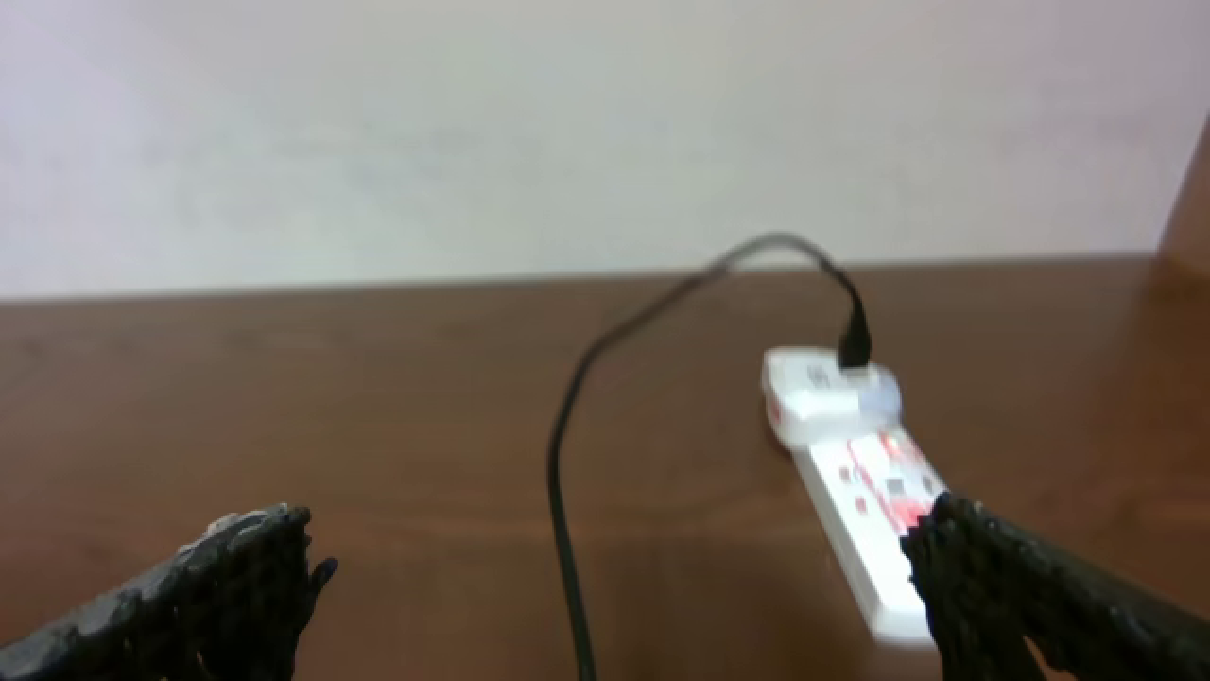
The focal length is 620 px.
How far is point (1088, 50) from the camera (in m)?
0.53
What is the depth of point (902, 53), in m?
0.53
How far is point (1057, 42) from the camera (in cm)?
52.3
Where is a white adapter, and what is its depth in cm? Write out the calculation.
Position in the image: (834, 405)
Endpoints: (819, 512), (925, 461)
Apparent size = sqrt((925 - 819)**2 + (512 - 461)**2) = 118 px
Physical size ~ 6.3 cm
Distance from the camera = focal length * physical size / apparent size = 620 * 6.3 / 118 = 33.1 cm
